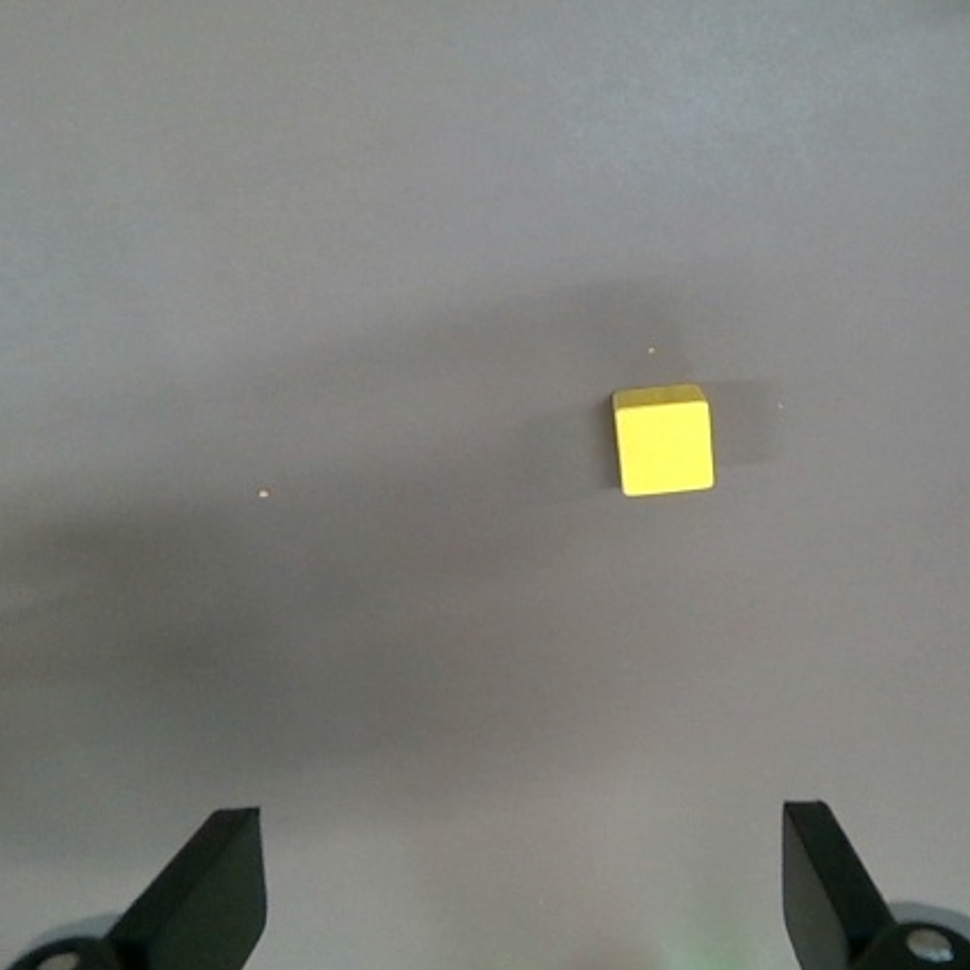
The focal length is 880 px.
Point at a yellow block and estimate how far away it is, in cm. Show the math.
Pixel: (666, 440)
Edges: (659, 387), (669, 492)
Size in pixels = sqrt((669 - 659)**2 + (492 - 387)**2) = 105 px
Physical size ~ 5.8 cm
Depth = focal length * physical size / size in pixels = 880 * 5.8 / 105 = 48.6 cm
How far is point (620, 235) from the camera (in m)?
0.48
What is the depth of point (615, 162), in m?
0.47
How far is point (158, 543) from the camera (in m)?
0.54
